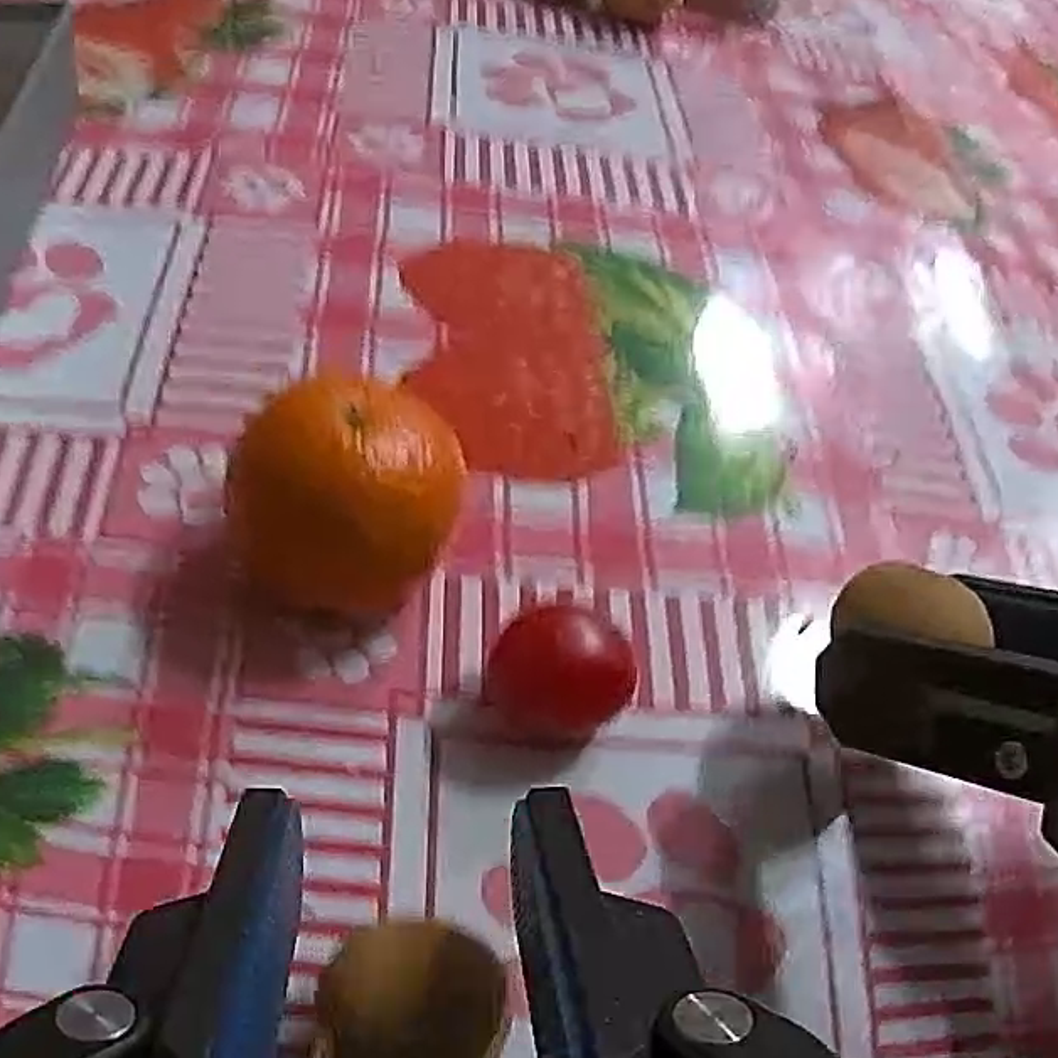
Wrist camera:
### As a shutter curtain closes across the frame starting from the left, which is hidden last, the orange at (344,484) or the cherry tomato at (560,674)?
The cherry tomato.

### Hauling the orange at (344,484) over to the cherry tomato at (560,674), which side of the orange at (344,484) is the trailing side, left or right?
Left.

